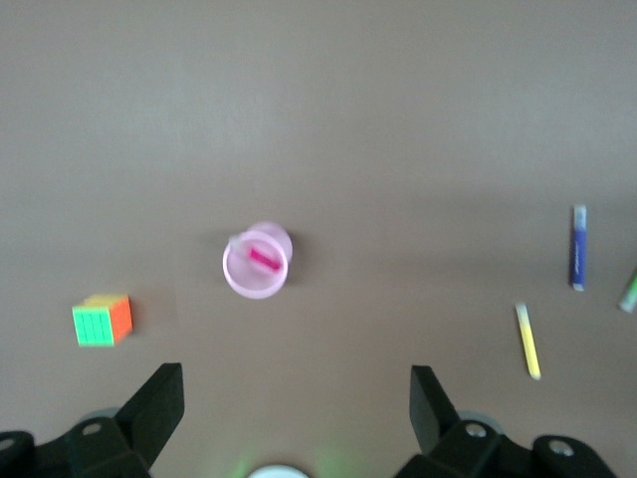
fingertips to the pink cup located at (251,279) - 429 mm
